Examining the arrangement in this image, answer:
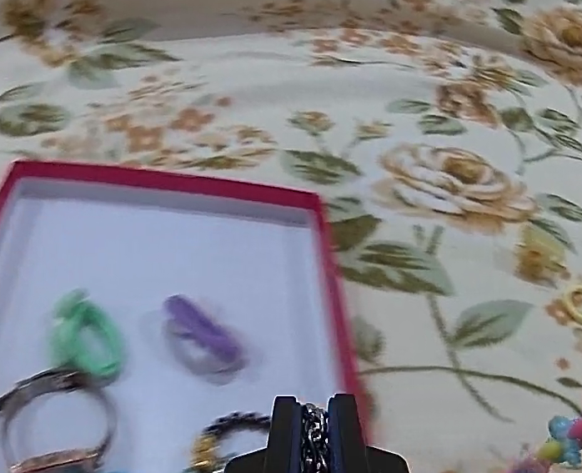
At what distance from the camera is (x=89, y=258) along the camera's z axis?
0.972 feet

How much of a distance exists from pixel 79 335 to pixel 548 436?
27.7 cm

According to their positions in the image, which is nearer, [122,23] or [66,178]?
[66,178]

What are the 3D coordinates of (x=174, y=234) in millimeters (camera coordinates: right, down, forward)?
(-75, -2, 327)

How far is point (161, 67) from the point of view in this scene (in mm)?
468

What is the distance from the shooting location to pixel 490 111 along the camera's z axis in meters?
0.549

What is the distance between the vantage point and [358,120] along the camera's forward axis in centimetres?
47.0

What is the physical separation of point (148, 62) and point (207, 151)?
139 mm

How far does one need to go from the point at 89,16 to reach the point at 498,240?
1.401 ft

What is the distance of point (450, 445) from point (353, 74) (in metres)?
0.377

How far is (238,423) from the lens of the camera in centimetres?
24.3

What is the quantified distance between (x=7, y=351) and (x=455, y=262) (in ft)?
0.999

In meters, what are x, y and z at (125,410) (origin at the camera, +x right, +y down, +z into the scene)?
(-0.083, 0.085, 0.235)

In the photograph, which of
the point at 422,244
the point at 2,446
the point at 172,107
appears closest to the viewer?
the point at 2,446

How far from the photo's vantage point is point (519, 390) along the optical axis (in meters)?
0.292

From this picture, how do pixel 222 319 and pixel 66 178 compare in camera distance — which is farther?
pixel 66 178

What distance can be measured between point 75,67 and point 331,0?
28.4 centimetres

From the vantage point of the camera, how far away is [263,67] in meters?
0.494

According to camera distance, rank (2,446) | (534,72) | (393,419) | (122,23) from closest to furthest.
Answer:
(2,446)
(393,419)
(122,23)
(534,72)

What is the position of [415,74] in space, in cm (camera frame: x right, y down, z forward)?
(13.4, -17.9, 53.2)

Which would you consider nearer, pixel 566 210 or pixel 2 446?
pixel 2 446

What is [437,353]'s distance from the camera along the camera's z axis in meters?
0.305

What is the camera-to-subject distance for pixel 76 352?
23.9 centimetres
